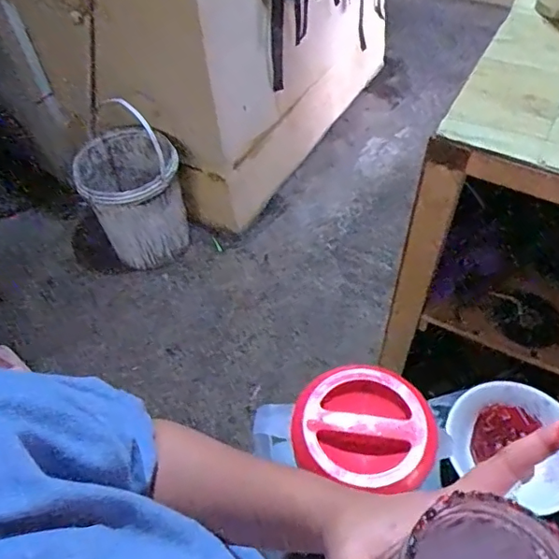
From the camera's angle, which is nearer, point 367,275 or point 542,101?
point 542,101

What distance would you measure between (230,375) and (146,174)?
0.716m

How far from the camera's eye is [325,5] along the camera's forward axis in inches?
64.46

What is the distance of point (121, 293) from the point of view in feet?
6.146

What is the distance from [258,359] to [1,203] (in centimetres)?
121.6

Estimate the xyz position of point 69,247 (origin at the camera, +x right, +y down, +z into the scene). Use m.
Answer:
(-0.820, -0.126, 2.144)

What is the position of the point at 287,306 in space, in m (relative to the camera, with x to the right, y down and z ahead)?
(0.025, 0.083, 1.706)

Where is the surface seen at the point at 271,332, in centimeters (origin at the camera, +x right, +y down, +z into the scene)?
(-2.4, 16.0, 166.2)

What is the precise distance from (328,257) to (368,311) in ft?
0.797

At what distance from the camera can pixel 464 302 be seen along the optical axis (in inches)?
33.47

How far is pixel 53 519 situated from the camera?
0.248 meters

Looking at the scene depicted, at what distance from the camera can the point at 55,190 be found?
1992mm

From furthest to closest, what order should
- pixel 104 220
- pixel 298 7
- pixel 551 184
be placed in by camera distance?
pixel 104 220 → pixel 298 7 → pixel 551 184

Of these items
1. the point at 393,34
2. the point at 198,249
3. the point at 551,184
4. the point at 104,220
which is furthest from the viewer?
the point at 393,34

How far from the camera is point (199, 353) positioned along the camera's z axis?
1.665 m

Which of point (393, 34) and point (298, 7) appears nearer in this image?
point (298, 7)

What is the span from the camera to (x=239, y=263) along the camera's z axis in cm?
184.8

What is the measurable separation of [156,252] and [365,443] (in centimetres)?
146.2

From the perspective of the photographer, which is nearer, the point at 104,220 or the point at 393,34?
the point at 104,220

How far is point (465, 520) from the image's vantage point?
0.254 m

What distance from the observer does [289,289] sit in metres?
1.760

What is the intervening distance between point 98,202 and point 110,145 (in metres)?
0.265

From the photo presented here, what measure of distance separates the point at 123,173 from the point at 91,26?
461mm
